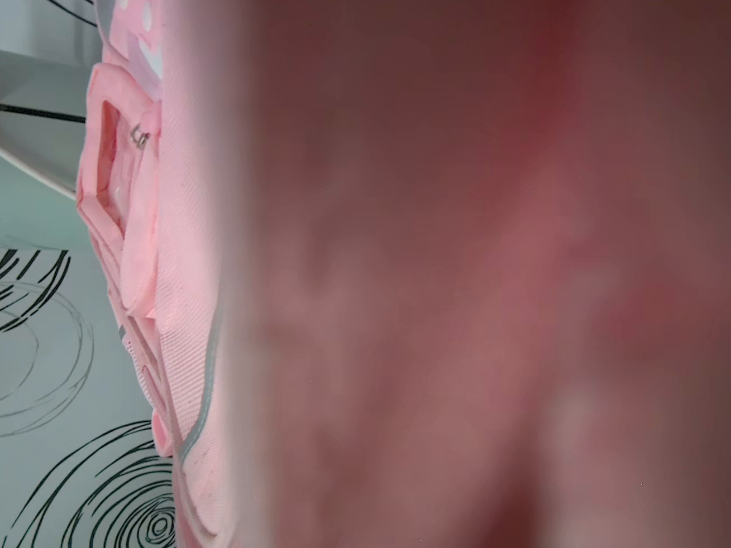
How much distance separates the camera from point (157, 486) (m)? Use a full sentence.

From the lens, point (157, 486) is about 0.525m away.

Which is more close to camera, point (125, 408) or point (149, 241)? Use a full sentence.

Of point (125, 408) and point (149, 241), the camera is closer to point (149, 241).

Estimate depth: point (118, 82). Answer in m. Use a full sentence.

The image puts point (118, 82) at a depth of 0.195m.

